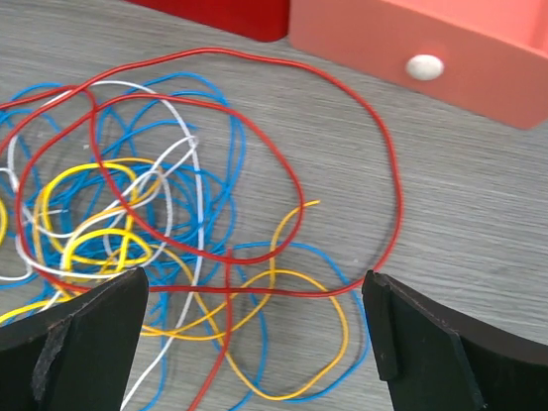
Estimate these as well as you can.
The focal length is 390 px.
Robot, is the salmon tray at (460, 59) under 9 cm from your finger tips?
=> no
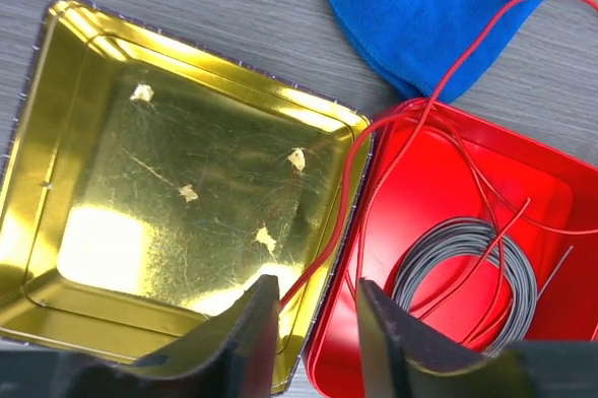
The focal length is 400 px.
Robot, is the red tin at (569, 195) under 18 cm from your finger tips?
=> no
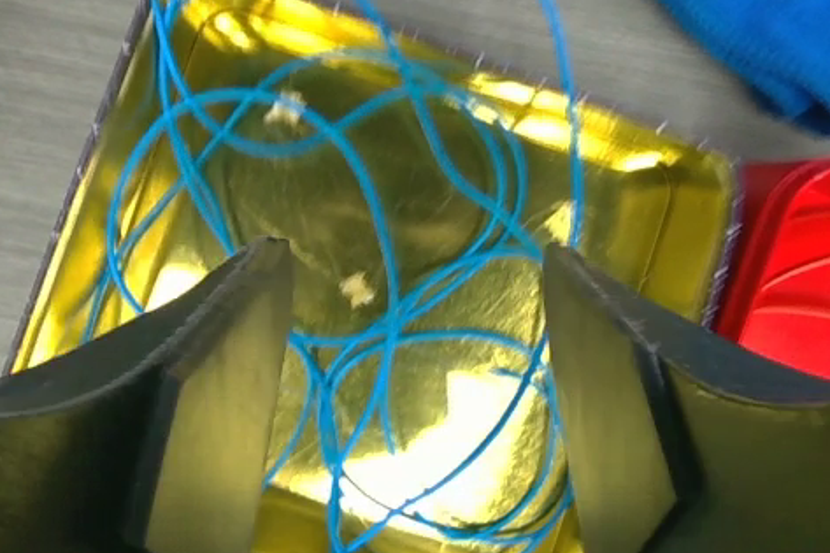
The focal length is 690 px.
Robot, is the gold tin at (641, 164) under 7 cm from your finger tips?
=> no
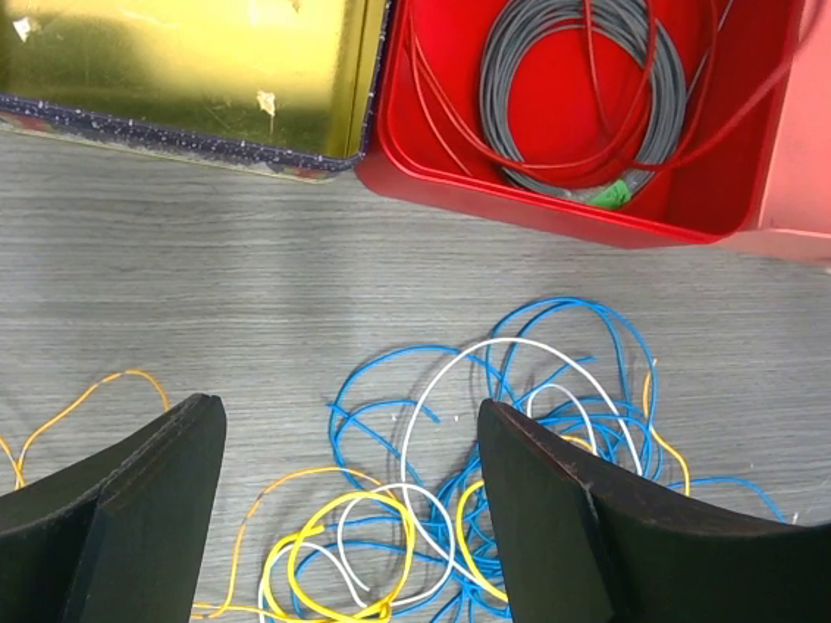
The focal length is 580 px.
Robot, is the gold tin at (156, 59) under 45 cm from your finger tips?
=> yes
